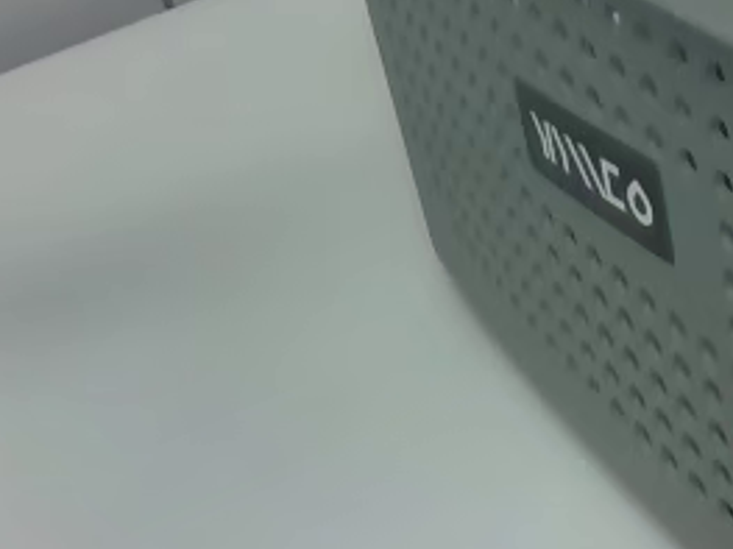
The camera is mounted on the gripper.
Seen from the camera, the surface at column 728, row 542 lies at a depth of 34.1 centimetres.
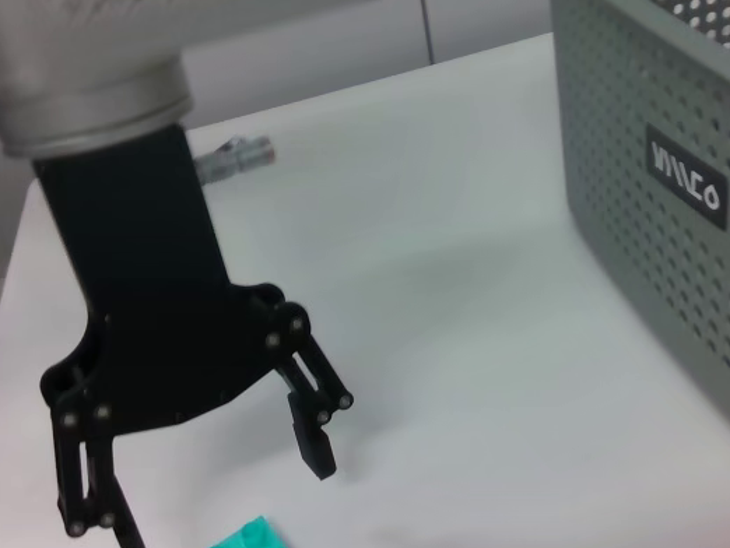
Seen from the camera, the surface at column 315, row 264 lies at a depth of 49.0 centimetres.
